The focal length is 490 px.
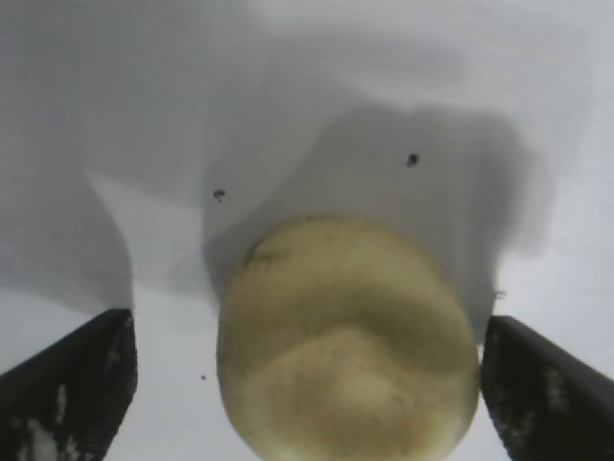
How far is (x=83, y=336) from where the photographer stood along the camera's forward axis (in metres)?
0.100

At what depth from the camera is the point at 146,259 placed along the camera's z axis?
4.86 inches

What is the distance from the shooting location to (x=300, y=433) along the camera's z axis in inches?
3.78

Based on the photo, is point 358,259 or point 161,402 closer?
point 358,259

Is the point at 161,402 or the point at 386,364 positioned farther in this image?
the point at 161,402

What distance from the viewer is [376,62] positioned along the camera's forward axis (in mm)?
105

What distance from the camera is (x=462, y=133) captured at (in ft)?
0.359

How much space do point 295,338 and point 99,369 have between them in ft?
0.139

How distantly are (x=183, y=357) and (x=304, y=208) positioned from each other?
0.054 meters

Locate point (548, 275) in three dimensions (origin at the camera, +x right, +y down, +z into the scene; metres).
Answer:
(0.058, 0.013, 0.120)

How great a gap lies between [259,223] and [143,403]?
65mm

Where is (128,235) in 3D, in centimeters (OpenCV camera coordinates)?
(-4.5, 0.4, 12.1)

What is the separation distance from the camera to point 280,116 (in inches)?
4.31

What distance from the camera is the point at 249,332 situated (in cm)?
9.6

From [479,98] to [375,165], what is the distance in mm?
26

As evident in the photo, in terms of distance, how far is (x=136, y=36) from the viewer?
10.5 cm

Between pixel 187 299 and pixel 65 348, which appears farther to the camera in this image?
pixel 187 299

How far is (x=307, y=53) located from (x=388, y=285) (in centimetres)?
5.1

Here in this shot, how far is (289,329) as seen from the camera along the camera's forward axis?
93mm

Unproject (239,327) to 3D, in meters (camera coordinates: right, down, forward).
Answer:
(-0.014, 0.021, 0.098)

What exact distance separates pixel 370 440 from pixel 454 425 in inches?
0.65
